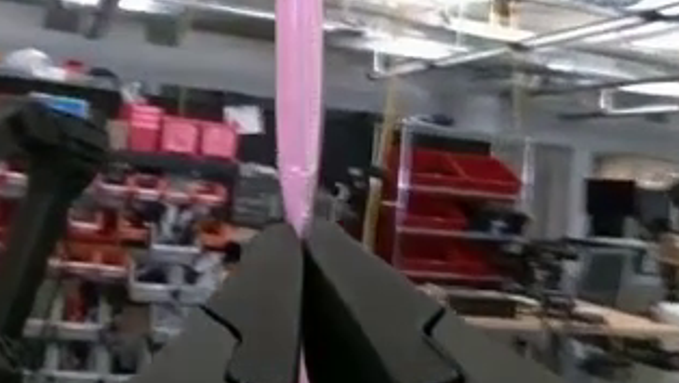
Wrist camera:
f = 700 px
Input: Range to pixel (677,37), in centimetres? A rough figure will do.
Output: 546 cm
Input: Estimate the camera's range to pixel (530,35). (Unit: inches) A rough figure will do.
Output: 205 in
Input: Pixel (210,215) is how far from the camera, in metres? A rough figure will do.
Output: 2.32 m
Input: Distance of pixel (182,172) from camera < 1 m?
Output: Nope
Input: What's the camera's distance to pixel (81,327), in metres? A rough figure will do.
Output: 2.12 m
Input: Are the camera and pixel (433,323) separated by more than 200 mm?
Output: Nope
